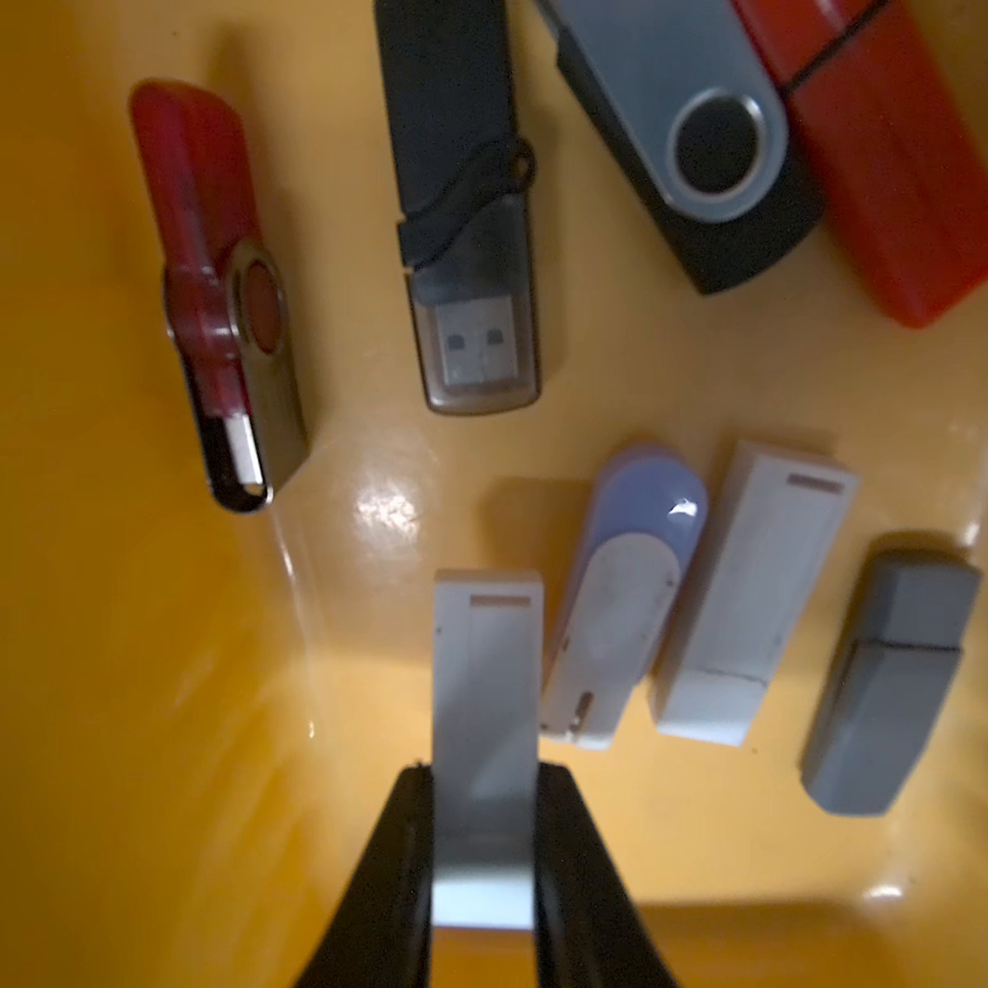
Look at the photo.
> left or right of the gripper, the dark red usb flash drive near (923, 224)?
right
> Along the viewing direction, how far away is the dark red usb flash drive near (923, 224), in centimetres?
7.6
> Looking at the wrist camera feed, what's the up/down separation between the dark red usb flash drive near (923, 224) and the gripper's pointing line, in centimetres?
8.4 up
